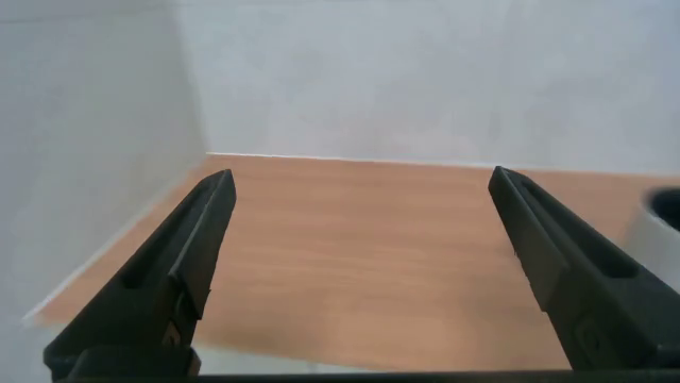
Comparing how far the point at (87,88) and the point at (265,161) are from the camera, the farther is the point at (265,161).
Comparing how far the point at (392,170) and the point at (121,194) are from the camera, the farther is the point at (392,170).
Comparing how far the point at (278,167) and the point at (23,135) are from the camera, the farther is the point at (278,167).
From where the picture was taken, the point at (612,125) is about 82.0 centimeters away.
